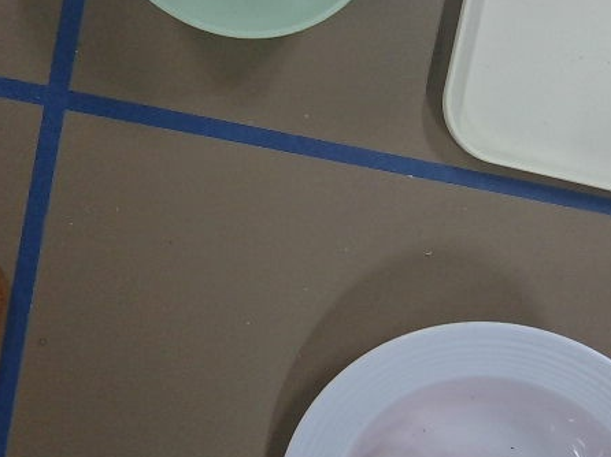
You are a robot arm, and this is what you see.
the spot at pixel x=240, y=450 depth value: 0.357 m
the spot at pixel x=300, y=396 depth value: 0.360 m
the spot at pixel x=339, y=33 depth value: 0.343 m
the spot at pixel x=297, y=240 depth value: 0.351 m
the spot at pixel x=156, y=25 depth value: 0.328 m
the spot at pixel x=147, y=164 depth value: 0.335 m
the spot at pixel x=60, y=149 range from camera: 0.327 m
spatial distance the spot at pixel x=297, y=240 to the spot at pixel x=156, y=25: 0.135 m
